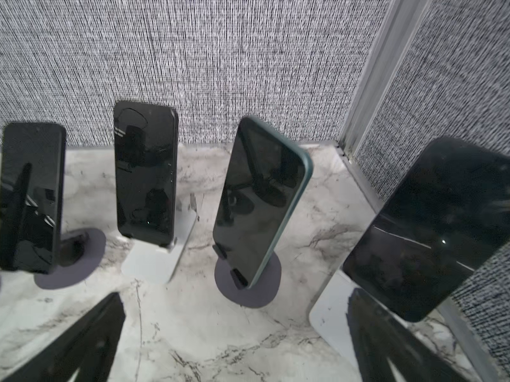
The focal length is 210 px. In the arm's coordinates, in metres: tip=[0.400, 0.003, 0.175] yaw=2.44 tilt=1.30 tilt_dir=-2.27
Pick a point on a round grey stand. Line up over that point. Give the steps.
Round grey stand: pixel (66, 276)
Going straight down, the gripper lands at: (225, 374)
Offset right in the image ≈ -0.200 m
Offset up in the image ≈ 0.091 m
Image right, in the arm's axes = (cos(yaw), sin(yaw)) = (cos(2.44), sin(2.44)) = (-0.764, 0.645)
Image up, in the arm's axes = (-sin(yaw), cos(yaw)) = (-0.645, -0.764)
Move = offset right × image right + offset up × image up = -0.200 × (-0.764, 0.645) + 0.091 × (-0.645, -0.764) = (0.094, -0.199) m
Target = tip + move = (0.400, 0.003) + (0.094, -0.199) = (0.494, -0.196) m
Distance to move = √(0.094² + (-0.199)²) = 0.220 m
Lined up already (within 0.02 m)? 0.220 ≥ 0.02, so no
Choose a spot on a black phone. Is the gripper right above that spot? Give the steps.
Black phone: pixel (27, 245)
Going straight down, the gripper lands at: (225, 374)
Offset right in the image ≈ -0.204 m
Offset up in the image ≈ 0.088 m
Image right, in the arm's axes = (cos(yaw), sin(yaw)) = (cos(2.44), sin(2.44)) = (-0.764, 0.645)
Image up, in the arm's axes = (-sin(yaw), cos(yaw)) = (-0.645, -0.764)
Move = offset right × image right + offset up × image up = -0.204 × (-0.764, 0.645) + 0.088 × (-0.645, -0.764) = (0.099, -0.199) m
Target = tip + move = (0.400, 0.003) + (0.099, -0.199) = (0.499, -0.196) m
Distance to move = √(0.099² + (-0.199)²) = 0.222 m
Lined up (within 0.02 m)? 0.222 ≥ 0.02, so no
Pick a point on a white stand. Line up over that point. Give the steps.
White stand: pixel (151, 261)
Going straight down, the gripper lands at: (225, 374)
Offset right in the image ≈ -0.095 m
Offset up in the image ≈ 0.103 m
Image right, in the arm's axes = (cos(yaw), sin(yaw)) = (cos(2.44), sin(2.44)) = (-0.764, 0.645)
Image up, in the arm's axes = (-sin(yaw), cos(yaw)) = (-0.645, -0.764)
Move = offset right × image right + offset up × image up = -0.095 × (-0.764, 0.645) + 0.103 × (-0.645, -0.764) = (0.006, -0.140) m
Target = tip + move = (0.400, 0.003) + (0.006, -0.140) = (0.406, -0.137) m
Distance to move = √(0.006² + (-0.140)²) = 0.140 m
Lined up already (within 0.02 m)? 0.140 ≥ 0.02, so no
